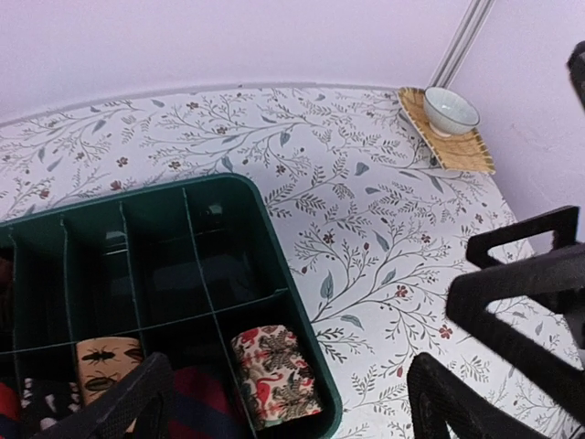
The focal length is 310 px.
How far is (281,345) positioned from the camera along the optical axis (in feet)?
0.666

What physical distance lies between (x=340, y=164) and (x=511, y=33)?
450 millimetres

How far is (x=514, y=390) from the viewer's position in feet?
0.926

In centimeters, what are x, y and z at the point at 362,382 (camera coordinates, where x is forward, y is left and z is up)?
(27.4, -7.2, -16.7)

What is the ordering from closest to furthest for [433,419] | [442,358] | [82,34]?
[433,419]
[442,358]
[82,34]

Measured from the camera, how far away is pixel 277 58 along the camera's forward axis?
0.490m

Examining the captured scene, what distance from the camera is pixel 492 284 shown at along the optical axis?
0.079 metres

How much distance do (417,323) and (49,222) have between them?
1.286 ft

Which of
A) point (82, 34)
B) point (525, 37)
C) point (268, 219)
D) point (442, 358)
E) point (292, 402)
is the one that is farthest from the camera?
point (525, 37)

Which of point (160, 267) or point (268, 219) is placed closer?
point (268, 219)

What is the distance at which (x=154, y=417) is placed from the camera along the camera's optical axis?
78 mm

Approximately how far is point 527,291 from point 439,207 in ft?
1.264

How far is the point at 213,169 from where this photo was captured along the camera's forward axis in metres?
0.386

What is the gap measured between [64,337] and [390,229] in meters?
0.397

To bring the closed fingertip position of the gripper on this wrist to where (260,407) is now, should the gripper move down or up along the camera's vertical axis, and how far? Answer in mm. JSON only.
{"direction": "down", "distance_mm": 77}

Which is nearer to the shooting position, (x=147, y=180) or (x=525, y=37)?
(x=147, y=180)

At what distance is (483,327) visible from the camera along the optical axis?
8.1 cm

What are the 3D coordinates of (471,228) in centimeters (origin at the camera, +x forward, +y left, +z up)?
(41.4, -27.2, -2.0)

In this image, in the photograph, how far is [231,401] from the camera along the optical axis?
0.186 m

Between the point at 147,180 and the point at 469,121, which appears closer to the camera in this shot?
the point at 147,180

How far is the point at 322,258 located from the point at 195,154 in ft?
0.697

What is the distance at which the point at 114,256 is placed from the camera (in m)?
0.297

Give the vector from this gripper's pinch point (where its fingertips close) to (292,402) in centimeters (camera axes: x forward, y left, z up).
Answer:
(8.3, -0.1, -6.9)

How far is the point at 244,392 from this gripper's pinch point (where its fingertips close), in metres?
0.130

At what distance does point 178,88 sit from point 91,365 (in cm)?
43.6

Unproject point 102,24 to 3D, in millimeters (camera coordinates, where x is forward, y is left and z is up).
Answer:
(340, 273, 278)

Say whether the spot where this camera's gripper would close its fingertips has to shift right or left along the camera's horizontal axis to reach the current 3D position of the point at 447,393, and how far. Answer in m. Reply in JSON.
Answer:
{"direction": "right", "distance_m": 0.041}
